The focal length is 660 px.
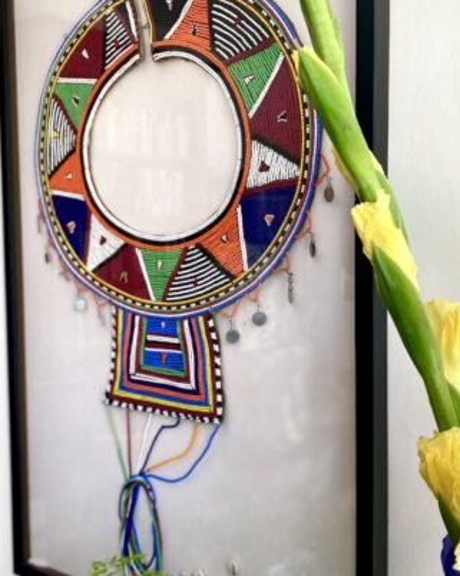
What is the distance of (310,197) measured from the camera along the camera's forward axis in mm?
607

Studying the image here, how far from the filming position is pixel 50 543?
2.87 feet

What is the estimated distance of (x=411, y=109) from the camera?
22.3 inches

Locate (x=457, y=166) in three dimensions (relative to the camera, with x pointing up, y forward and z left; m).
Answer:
(0.10, 0.55, -0.19)

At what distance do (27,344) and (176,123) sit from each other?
367 millimetres

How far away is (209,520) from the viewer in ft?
2.33

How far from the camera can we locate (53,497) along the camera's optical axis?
34.1 inches

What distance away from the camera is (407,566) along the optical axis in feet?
1.95

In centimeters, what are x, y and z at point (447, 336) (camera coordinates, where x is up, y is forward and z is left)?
(-3, 36, -12)

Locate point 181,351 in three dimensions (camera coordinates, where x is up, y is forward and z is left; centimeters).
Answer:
(-7, 71, 5)

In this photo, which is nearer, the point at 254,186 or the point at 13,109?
the point at 254,186

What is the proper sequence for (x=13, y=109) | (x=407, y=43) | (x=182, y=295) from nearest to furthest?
(x=407, y=43)
(x=182, y=295)
(x=13, y=109)

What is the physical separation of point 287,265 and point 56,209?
1.09 ft

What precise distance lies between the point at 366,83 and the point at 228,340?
29 cm

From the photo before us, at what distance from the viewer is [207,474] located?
0.71 m

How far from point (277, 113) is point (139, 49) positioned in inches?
7.8

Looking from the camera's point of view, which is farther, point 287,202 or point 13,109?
point 13,109

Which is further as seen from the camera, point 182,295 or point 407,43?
point 182,295

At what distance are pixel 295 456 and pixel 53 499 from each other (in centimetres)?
38

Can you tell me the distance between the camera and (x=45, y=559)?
34.7 inches

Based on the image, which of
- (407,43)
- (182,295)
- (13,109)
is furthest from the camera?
(13,109)

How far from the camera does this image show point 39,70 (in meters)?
0.83

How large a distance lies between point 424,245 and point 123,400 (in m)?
0.39
